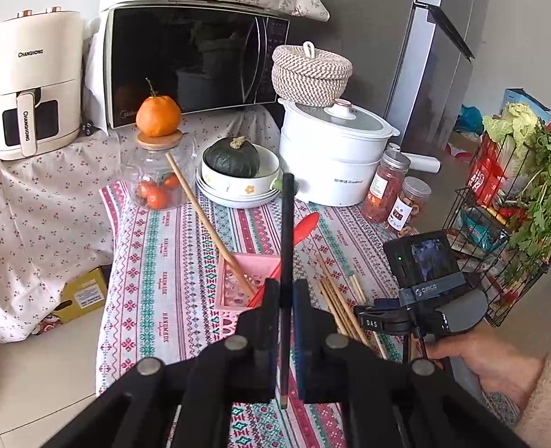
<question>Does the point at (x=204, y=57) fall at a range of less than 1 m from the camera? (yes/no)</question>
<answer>Yes</answer>
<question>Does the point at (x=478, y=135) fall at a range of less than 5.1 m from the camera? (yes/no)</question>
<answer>Yes</answer>
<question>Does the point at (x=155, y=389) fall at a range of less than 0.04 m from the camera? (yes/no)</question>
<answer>No</answer>
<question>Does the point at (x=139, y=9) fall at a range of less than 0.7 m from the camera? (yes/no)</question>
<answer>Yes</answer>
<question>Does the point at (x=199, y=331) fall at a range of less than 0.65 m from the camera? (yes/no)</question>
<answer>Yes</answer>
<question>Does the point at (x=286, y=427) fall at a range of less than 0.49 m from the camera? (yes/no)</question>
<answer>Yes</answer>
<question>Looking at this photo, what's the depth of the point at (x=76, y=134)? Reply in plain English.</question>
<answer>The point at (x=76, y=134) lies at roughly 0.470 m from the camera.</answer>
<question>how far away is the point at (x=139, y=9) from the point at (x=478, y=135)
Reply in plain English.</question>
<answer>Between the point at (x=478, y=135) and the point at (x=139, y=9), the distance is 2.799 m.</answer>
